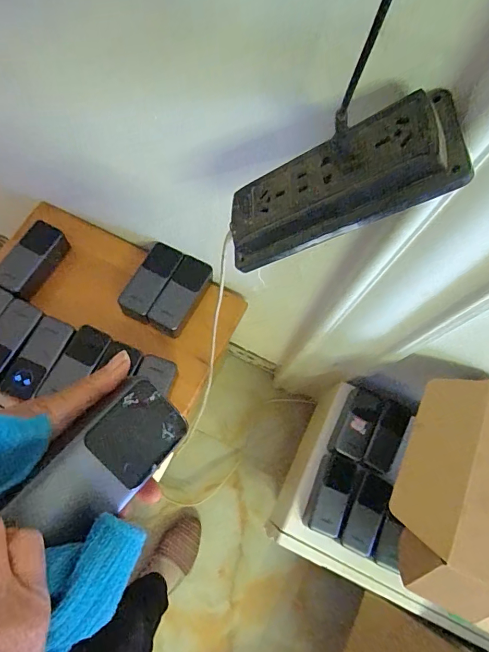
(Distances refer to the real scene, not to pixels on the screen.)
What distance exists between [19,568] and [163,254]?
0.57 meters

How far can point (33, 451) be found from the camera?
0.806 ft

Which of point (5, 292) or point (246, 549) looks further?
point (246, 549)

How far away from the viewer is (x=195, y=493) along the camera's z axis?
105.6cm

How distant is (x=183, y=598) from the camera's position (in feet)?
3.27

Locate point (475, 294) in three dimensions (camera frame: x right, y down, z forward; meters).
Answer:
(0.241, -0.032, 0.438)

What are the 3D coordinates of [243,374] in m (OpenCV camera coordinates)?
(-0.004, 0.133, 1.154)

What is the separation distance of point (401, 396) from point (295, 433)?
36.7cm

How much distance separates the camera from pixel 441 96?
0.933ft

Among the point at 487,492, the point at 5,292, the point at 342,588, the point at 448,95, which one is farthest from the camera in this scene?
the point at 342,588

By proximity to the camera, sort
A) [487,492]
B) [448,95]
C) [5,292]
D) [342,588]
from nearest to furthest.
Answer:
[448,95]
[487,492]
[5,292]
[342,588]

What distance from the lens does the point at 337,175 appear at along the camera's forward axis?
0.30 meters

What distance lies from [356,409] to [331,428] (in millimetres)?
62

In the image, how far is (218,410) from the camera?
1133 millimetres

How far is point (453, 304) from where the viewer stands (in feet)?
1.54

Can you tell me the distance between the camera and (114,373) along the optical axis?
0.925ft

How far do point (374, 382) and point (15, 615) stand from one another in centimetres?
72.3

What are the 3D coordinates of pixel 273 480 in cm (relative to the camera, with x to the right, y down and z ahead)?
(7.4, 38.6, 104.7)

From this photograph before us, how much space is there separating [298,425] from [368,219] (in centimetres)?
85.2

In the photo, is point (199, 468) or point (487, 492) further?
point (199, 468)

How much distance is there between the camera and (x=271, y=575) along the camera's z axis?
3.299 feet

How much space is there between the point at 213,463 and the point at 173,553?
0.22 m
